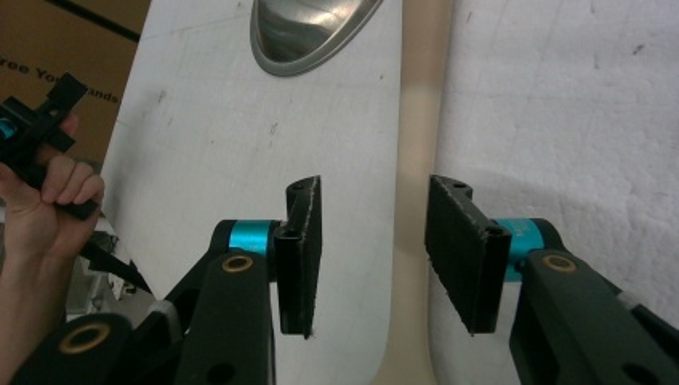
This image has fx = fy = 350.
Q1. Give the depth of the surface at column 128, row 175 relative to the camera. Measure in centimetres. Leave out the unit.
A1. 41.2

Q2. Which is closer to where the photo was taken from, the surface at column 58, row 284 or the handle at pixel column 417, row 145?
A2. handle at pixel column 417, row 145

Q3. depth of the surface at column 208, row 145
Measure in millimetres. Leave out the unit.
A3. 275

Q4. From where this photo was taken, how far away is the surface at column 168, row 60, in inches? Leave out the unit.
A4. 15.2

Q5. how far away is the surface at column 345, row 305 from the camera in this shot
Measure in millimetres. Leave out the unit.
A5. 153

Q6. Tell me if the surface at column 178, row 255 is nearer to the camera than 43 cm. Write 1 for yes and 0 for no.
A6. 1

